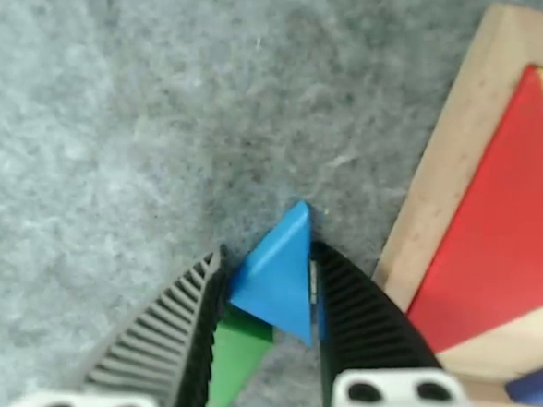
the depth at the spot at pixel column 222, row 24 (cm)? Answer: about 7.8 cm
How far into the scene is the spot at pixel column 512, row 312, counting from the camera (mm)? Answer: about 111 mm
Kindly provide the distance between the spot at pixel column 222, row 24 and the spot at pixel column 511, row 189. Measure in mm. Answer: about 68 mm
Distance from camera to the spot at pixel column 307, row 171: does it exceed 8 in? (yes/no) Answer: no
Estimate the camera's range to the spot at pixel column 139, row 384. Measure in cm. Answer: about 7.7 cm
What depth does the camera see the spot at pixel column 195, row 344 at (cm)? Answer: about 8.7 cm
